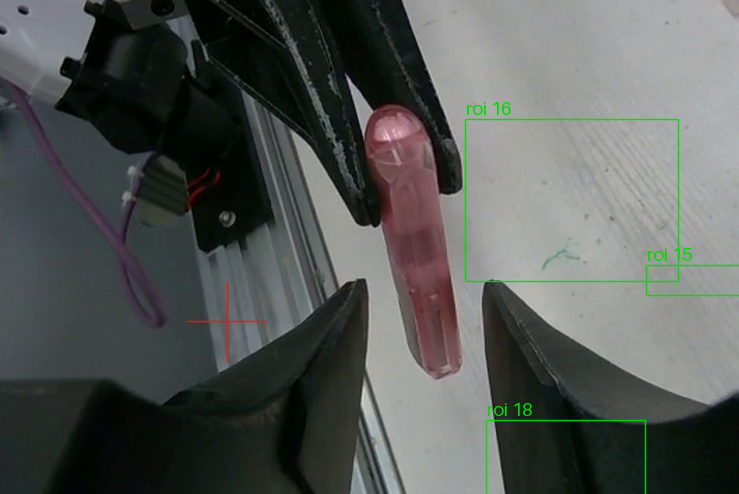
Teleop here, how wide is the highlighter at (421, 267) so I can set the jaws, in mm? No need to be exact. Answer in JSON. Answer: {"estimate_mm": 12}
